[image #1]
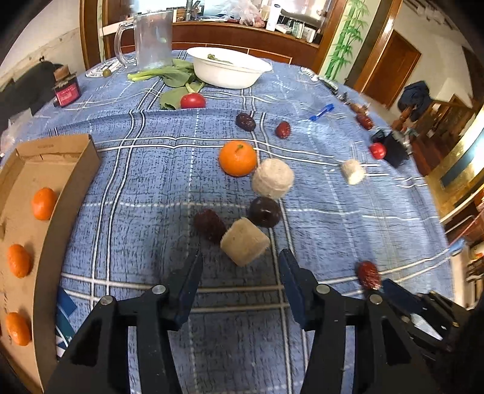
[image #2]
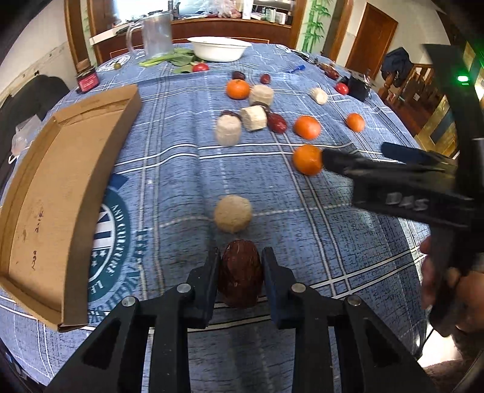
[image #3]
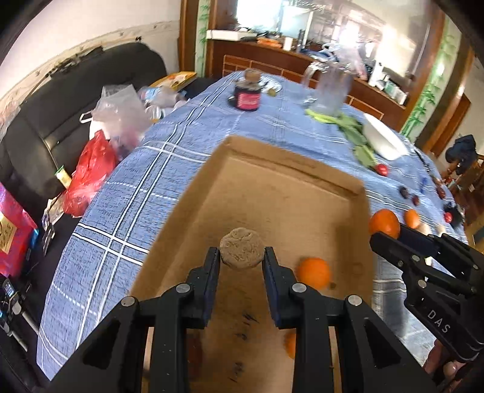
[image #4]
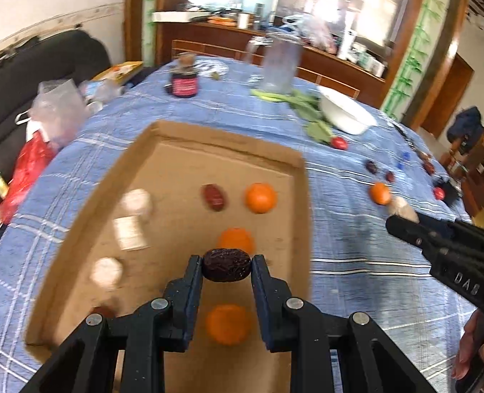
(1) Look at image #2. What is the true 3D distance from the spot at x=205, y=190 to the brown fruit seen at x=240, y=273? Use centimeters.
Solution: 8.7 cm.
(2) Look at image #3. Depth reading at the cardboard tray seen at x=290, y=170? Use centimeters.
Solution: 24.6 cm.
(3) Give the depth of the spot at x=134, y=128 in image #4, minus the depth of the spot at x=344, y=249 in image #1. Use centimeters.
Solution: 13.7 cm.
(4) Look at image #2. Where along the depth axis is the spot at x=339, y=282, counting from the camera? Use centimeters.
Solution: 13.1 cm.
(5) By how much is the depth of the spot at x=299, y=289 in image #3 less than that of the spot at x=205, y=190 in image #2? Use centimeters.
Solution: 9.3 cm.
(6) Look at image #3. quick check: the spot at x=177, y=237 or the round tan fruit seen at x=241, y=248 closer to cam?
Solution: The round tan fruit seen at x=241, y=248.
